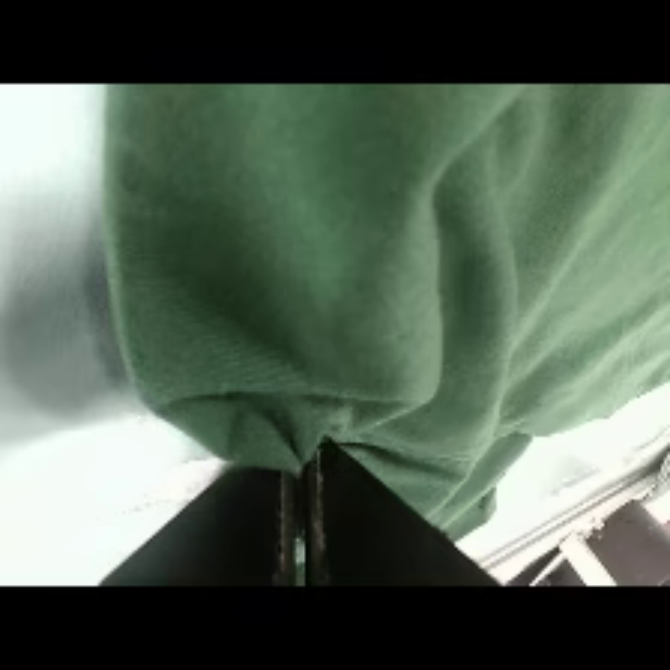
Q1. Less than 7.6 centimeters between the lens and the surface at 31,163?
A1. No

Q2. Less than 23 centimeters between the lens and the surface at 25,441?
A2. Yes

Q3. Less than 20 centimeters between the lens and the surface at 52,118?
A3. Yes

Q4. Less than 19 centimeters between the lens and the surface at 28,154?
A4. Yes

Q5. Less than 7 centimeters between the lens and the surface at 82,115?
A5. No

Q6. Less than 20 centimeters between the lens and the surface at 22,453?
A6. Yes

